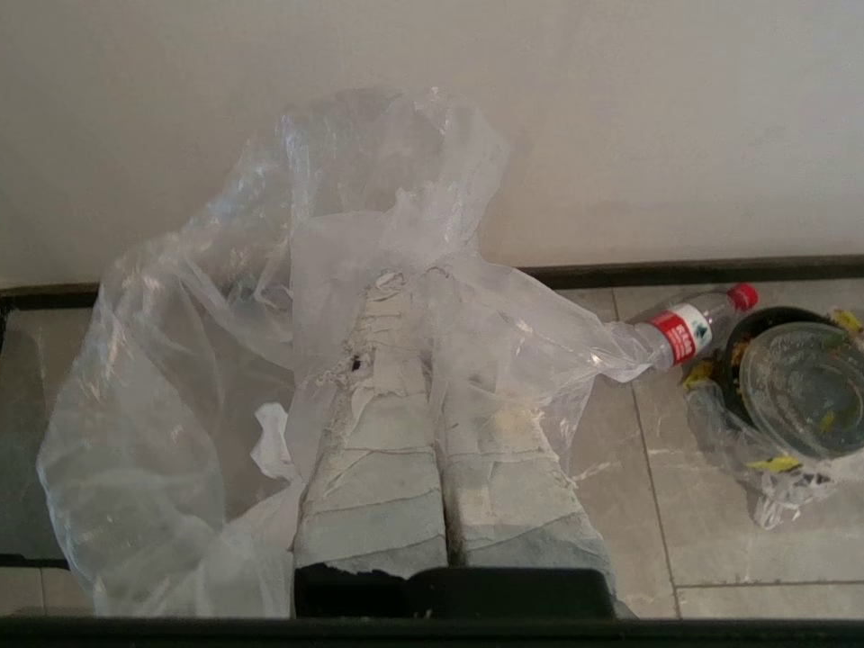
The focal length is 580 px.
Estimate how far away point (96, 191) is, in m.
0.568
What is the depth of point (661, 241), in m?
0.690
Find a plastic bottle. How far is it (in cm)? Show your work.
Pixel: (676, 331)
Edges: (689, 299), (710, 342)
Span in pixels = √((710 - 689)² + (342 - 299)²) = 48 px
Real span ≈ 5.5 cm
Distance from the camera = focal length · real span / span in pixels = 580 · 5.5 / 48 = 66.5 cm
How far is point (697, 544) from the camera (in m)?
0.631
